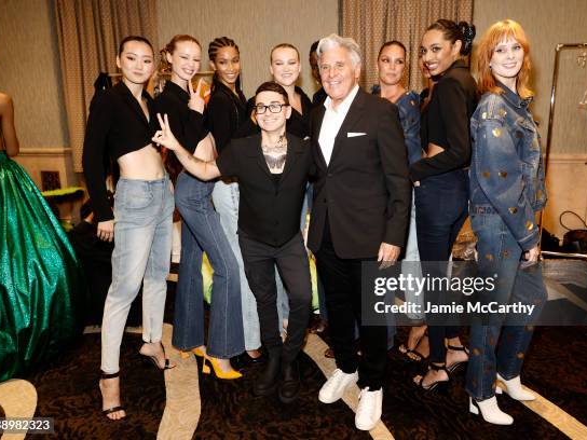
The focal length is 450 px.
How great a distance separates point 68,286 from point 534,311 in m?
2.60

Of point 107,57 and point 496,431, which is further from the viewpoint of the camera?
point 107,57

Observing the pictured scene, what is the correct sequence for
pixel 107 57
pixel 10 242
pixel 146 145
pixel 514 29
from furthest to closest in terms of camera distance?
1. pixel 107 57
2. pixel 10 242
3. pixel 146 145
4. pixel 514 29

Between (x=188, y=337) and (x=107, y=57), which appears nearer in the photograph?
(x=188, y=337)

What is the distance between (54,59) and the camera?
5.56 meters

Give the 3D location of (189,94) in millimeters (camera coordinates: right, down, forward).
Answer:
(-547, -661, 2394)

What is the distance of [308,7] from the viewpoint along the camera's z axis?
4.97m

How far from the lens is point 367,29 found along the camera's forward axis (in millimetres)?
4740

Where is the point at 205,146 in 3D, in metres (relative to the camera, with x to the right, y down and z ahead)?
(-0.46, -0.39, 2.41)

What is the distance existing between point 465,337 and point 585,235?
7.59 feet

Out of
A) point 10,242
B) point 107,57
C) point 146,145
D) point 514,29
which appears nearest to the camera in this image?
point 514,29

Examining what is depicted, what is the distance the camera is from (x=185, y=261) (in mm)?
2628

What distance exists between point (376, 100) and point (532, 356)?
191cm

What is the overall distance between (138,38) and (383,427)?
2183 mm

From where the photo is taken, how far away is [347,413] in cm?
224

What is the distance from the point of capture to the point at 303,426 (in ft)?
7.04

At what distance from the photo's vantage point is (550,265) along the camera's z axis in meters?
4.19

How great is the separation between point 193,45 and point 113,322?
4.69 ft

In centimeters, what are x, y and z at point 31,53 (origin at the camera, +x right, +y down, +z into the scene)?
(-319, -203, 559)

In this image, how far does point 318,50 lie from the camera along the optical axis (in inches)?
80.3

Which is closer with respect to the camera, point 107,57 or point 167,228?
point 167,228

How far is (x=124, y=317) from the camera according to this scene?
2263 millimetres

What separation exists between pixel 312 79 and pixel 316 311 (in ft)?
9.40
